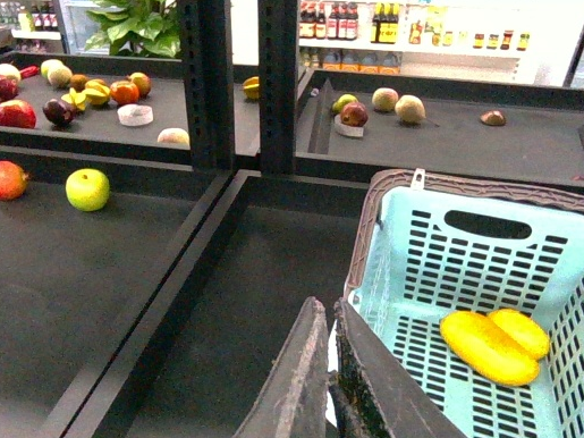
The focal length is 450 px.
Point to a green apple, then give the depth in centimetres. (87,190), 88 centimeters
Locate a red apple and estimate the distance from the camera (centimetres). (5,179), 92 centimeters
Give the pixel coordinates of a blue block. I'd need a view that shows the blue block, and this one doesn't.
